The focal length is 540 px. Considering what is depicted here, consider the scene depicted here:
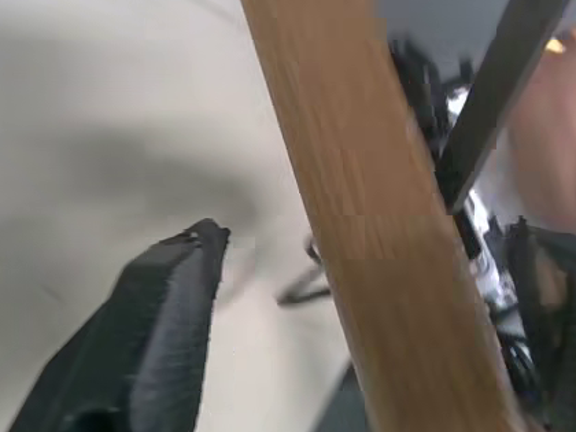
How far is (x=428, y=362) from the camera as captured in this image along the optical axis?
93mm

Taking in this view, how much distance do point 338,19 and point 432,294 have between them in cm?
5.6

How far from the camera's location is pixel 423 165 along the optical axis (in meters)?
0.10

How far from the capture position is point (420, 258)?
9.5 cm

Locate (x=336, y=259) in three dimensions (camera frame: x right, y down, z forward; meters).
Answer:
(0.009, 0.008, 0.100)

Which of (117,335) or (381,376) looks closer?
(117,335)

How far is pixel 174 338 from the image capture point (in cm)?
7.5

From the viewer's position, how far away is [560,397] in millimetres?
80

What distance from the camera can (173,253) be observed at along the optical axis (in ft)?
0.28

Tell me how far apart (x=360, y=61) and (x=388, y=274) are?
4.1 cm

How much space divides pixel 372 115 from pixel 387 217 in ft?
0.06

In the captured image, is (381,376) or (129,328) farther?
(381,376)

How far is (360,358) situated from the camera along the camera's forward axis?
9.8cm

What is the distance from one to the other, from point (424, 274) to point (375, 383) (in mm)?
21

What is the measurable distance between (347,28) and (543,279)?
59mm

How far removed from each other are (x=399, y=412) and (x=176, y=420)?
40 mm

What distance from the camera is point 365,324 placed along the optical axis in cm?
9.7

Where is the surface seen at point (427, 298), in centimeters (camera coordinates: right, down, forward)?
(2.4, 1.4, 9.4)

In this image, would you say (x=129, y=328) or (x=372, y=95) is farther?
(x=372, y=95)

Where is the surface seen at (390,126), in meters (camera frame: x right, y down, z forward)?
(0.019, -0.017, 0.100)

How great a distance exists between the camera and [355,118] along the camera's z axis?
10.1 cm
